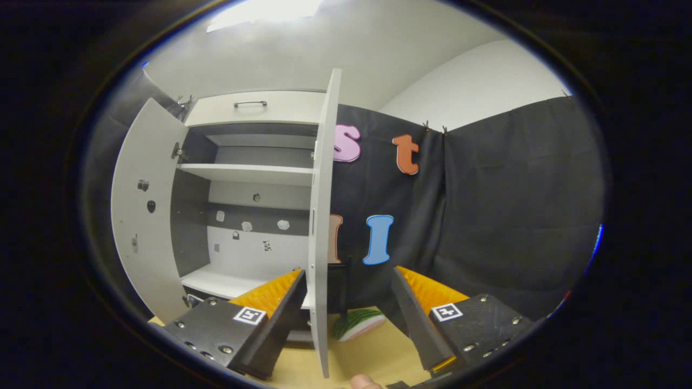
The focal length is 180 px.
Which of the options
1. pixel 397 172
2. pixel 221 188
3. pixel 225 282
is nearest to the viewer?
pixel 225 282

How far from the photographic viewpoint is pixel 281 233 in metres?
0.69

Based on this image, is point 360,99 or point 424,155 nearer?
point 424,155

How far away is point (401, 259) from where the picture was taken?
839 millimetres

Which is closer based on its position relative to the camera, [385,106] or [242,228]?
[242,228]

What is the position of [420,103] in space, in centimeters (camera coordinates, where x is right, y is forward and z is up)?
(69.6, 129.8, 101.4)

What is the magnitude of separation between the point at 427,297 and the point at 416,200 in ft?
2.86

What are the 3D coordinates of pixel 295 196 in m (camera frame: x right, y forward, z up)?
(-0.217, 0.719, 0.006)

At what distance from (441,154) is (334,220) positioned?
2.667 feet

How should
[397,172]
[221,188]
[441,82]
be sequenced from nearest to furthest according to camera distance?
1. [221,188]
2. [397,172]
3. [441,82]

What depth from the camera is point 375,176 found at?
0.84m

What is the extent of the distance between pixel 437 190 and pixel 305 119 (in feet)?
2.69

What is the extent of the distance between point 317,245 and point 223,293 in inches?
19.71

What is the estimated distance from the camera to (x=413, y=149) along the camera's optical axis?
91.2cm

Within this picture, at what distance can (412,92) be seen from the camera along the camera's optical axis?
141.9 cm

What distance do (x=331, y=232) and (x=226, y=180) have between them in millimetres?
531

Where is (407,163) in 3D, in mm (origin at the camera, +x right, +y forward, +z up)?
(337, 890, 217)

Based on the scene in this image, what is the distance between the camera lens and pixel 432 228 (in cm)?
88.1

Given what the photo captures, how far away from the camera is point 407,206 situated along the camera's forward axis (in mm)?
878

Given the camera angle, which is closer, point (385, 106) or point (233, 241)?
point (233, 241)

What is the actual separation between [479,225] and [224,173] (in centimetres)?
111.2

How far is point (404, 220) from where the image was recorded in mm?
867

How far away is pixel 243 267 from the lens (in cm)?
62.3
